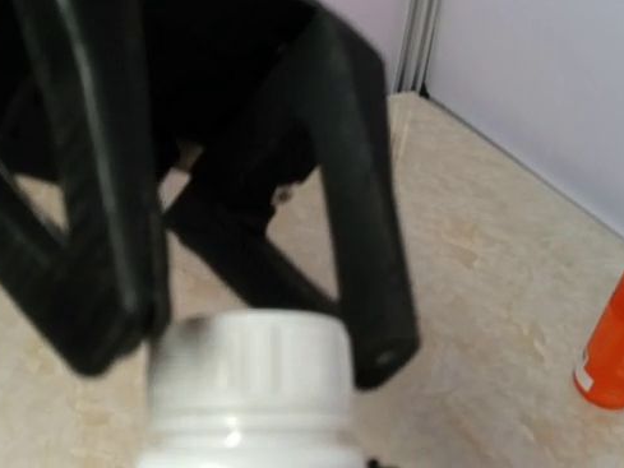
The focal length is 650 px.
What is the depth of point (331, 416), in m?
0.079
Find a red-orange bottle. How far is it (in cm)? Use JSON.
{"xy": [614, 366], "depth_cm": 42.6}
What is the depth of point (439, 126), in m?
0.843
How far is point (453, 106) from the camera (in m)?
0.930
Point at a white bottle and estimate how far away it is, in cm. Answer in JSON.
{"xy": [252, 385], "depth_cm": 7.7}
